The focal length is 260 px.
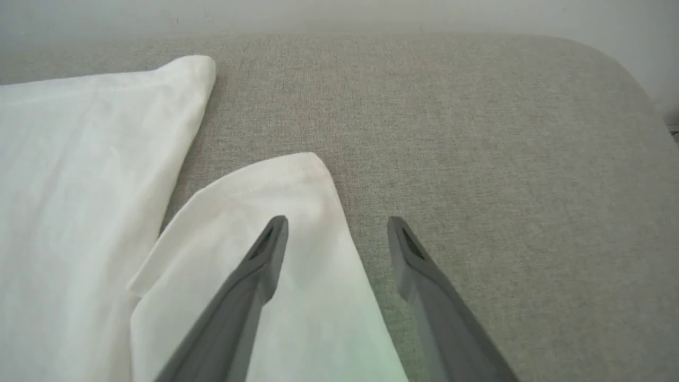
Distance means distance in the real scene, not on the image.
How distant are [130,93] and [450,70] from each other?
0.224 metres

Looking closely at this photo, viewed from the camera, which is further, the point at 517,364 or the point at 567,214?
the point at 567,214

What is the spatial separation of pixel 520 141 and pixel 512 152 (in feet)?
0.041

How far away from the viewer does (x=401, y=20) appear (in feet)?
0.911

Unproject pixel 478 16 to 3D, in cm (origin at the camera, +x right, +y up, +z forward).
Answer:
(15.5, 19.0, 27.7)

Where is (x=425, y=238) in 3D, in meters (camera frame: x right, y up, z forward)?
(0.046, -0.025, 0.136)

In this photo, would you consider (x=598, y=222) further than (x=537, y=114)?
No

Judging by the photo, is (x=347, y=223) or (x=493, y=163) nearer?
(x=347, y=223)

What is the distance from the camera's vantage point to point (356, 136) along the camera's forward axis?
0.160 m

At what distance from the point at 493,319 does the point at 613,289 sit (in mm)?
79

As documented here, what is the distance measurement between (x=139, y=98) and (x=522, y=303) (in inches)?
9.92

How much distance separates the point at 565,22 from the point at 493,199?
0.298 metres

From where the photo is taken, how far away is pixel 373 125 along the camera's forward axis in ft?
0.540

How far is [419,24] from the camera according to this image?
284mm

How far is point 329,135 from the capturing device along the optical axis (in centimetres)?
15.9

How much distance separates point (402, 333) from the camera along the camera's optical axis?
116mm

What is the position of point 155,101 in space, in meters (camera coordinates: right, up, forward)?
(-0.116, 0.057, 0.163)

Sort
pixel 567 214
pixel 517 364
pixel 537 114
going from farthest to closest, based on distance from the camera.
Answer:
pixel 537 114, pixel 567 214, pixel 517 364

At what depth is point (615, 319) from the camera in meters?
0.129

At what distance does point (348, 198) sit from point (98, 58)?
8.38 inches

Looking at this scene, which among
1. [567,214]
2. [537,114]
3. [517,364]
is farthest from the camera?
[537,114]

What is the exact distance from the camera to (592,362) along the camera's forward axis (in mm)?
120

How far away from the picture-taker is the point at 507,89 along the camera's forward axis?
0.626ft
